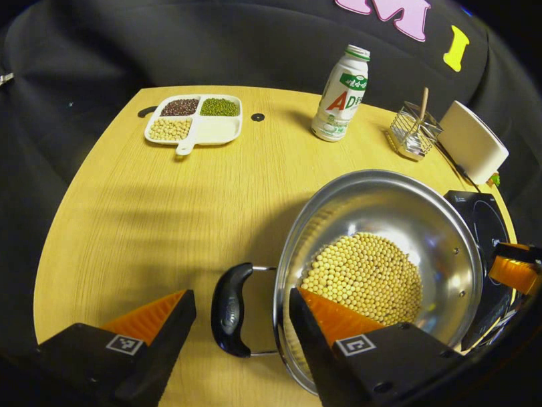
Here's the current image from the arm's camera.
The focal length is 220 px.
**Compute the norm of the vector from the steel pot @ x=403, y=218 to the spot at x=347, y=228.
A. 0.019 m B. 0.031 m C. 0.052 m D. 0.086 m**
D

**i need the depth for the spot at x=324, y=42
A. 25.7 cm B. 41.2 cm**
B

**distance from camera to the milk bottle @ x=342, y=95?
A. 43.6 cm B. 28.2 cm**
B

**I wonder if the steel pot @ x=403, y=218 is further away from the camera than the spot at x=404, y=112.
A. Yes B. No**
B

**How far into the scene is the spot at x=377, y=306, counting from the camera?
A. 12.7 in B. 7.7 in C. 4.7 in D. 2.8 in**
B

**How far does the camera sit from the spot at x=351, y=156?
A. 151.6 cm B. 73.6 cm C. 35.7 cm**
C

